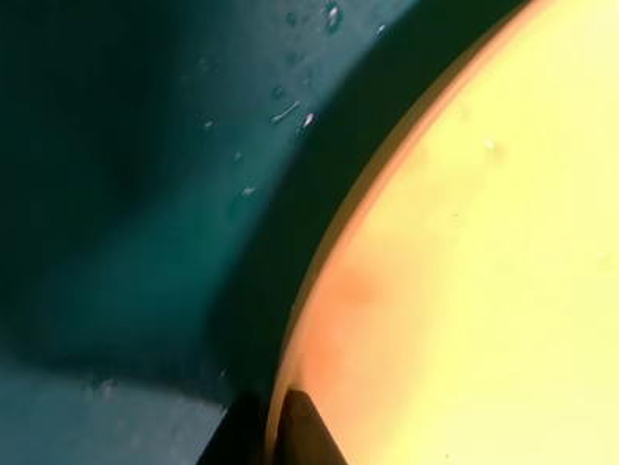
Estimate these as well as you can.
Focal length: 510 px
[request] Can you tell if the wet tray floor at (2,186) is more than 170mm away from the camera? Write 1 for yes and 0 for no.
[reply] 0
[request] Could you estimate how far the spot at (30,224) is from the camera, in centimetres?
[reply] 7.6cm or so.
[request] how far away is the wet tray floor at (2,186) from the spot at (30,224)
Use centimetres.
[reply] Approximately 0.7cm.
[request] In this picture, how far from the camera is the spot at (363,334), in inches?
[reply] It's about 3.8in away.
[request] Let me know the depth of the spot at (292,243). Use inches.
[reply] 3.4in, roughly.
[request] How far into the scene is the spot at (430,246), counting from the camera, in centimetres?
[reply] The camera is 9.3cm from the spot at (430,246).
